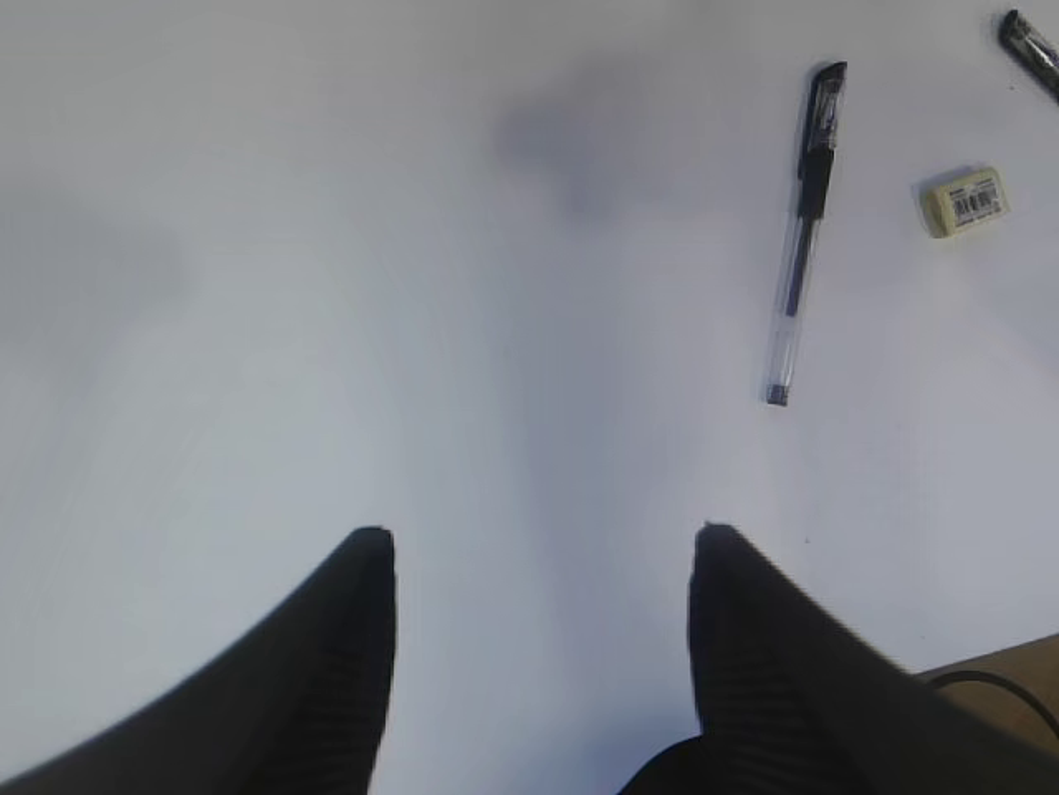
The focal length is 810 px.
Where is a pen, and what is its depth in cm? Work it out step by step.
Location: (829, 83)
Opposite edges: (778, 405), (831, 65)
Span in the image = √((831 − 778)² + (405 − 65)²) = 344 px
Actual span ≈ 14.9 cm
Distance = focal length × actual span ÷ span in the image = 810 × 14.9 ÷ 344 = 35.1 cm
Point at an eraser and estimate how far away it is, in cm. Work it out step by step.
Location: (972, 199)
Opposite edges: (927, 216), (1004, 189)
Span in the image = √((1004 − 927)² + (216 − 189)²) = 82 px
Actual span ≈ 3.5 cm
Distance = focal length × actual span ÷ span in the image = 810 × 3.5 ÷ 82 = 34.6 cm
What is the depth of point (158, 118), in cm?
31.9
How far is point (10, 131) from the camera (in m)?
0.311
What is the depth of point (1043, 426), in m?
0.385
